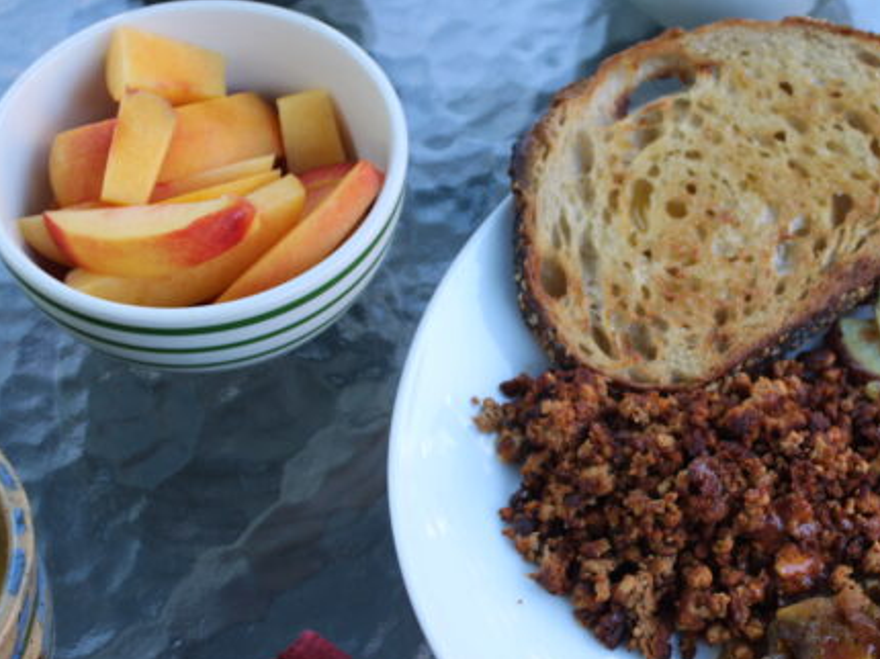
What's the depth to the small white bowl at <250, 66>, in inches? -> Depth: 20.6 inches.
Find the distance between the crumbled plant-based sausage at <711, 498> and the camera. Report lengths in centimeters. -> Roughly 46.7 centimeters from the viewpoint.
